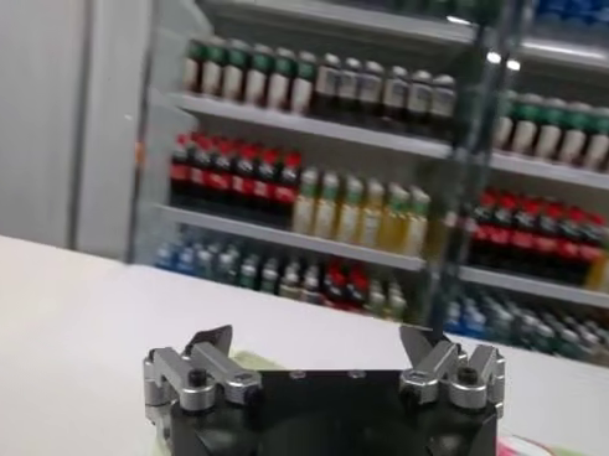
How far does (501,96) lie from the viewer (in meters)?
1.13

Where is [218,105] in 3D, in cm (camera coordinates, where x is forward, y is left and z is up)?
(125.8, 26.4, 37.5)

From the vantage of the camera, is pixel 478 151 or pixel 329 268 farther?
pixel 329 268

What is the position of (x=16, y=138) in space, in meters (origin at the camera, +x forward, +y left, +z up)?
(1.930, 1.389, 0.433)

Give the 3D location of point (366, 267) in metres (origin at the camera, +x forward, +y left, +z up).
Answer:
(1.518, -0.228, -0.145)

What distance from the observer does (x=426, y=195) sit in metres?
1.31

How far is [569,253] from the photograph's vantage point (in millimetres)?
1285

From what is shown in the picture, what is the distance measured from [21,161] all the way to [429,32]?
1.92 m

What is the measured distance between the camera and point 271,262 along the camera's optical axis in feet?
4.73

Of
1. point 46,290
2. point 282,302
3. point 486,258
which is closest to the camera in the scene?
point 46,290

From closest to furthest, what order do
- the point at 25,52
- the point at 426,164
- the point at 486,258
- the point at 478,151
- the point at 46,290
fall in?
the point at 46,290 < the point at 478,151 < the point at 486,258 < the point at 426,164 < the point at 25,52

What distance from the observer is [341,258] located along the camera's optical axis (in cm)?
150.7

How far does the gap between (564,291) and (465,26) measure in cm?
86.3

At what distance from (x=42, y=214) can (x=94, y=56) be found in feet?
2.68

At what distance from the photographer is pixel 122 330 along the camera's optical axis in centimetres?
44.4

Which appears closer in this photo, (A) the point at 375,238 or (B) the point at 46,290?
(B) the point at 46,290

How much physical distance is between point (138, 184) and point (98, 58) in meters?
0.97

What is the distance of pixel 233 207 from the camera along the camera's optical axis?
1.34m

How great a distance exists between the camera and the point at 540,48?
1229 millimetres

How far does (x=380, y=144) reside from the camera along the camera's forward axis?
1.26 metres

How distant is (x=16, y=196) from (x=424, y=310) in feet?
6.54

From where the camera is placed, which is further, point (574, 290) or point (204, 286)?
point (574, 290)

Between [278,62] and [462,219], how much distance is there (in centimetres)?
73.0
